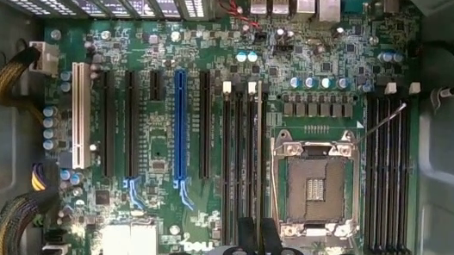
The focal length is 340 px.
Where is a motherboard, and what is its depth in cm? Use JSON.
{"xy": [188, 128], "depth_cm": 28.8}
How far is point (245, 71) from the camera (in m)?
0.289
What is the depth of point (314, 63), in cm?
29.0
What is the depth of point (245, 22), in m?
0.288
